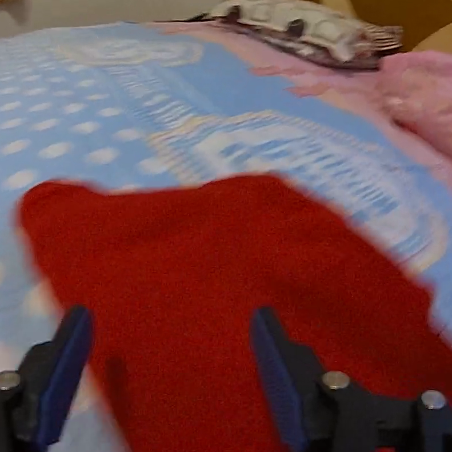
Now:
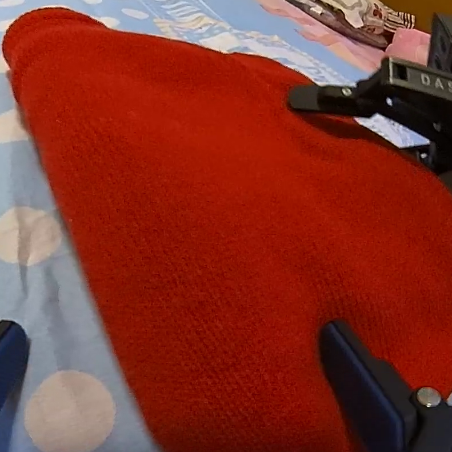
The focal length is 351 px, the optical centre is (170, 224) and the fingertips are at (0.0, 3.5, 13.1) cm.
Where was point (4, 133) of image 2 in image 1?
[40, 307]
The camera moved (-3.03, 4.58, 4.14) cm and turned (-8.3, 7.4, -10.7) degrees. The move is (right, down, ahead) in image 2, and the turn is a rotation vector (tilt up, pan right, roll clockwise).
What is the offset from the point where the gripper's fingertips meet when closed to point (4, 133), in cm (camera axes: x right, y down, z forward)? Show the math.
Match in image 1: (40, 307)
Lens distortion: too large to triangulate
Depth ~ 14.8 cm
Right of the camera ~ -7.8 cm
Down from the camera ~ -4.3 cm
From the fingertips = (right, down, depth) - fingertips = (-7.8, -4.3, 14.8) - (0.0, 3.5, 13.1) = (-7.8, -7.8, 1.7) cm
Would the fingertips close on that exact spot? no
